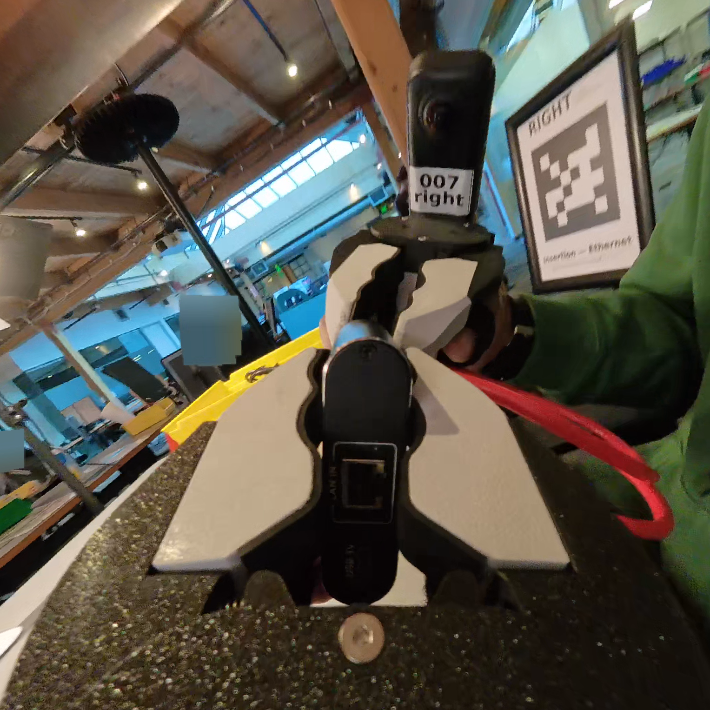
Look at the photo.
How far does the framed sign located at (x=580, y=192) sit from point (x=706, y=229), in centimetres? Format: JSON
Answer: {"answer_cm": 35.5}
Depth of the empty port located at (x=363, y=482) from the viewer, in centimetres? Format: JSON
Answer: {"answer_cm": 9.3}
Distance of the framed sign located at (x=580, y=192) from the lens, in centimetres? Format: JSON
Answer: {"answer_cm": 57.9}
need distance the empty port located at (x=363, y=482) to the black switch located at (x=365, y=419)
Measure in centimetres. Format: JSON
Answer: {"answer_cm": 1.6}
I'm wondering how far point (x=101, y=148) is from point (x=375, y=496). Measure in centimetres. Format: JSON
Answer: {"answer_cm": 196.4}
